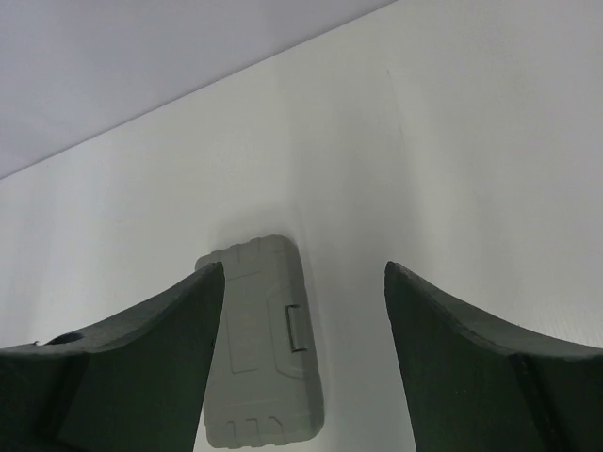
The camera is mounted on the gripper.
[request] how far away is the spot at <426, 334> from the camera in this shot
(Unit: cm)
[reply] about 9.7 cm
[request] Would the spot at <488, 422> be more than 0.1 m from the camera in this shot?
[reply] no
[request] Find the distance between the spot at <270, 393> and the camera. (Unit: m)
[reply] about 0.338 m
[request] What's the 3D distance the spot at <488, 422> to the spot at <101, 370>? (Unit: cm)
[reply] about 7.1 cm
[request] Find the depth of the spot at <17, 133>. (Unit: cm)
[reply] about 57.8 cm
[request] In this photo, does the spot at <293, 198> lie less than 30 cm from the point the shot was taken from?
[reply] no
